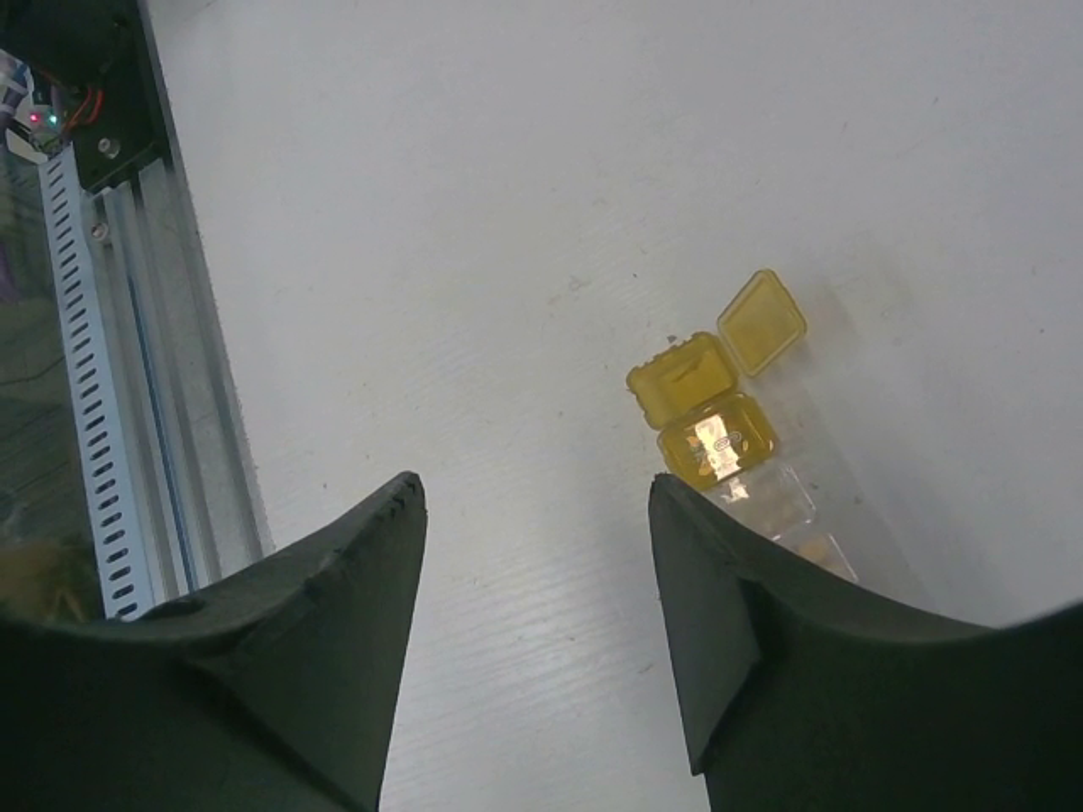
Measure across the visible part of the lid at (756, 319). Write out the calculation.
Actual size ~ 2.7 cm
Edge pixels: (737, 296), (782, 350)
Apparent size = sqrt((782 - 737)**2 + (350 - 296)**2) = 70 px
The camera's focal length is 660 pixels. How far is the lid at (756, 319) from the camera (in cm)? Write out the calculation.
Depth = focal length * actual size / apparent size = 660 * 2.7 / 70 = 25.5 cm
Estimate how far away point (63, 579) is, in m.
0.400
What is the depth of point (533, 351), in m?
0.315
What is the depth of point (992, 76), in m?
0.266
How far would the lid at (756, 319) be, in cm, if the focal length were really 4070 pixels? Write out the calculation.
Depth = focal length * actual size / apparent size = 4070 * 2.7 / 70 = 157.0 cm
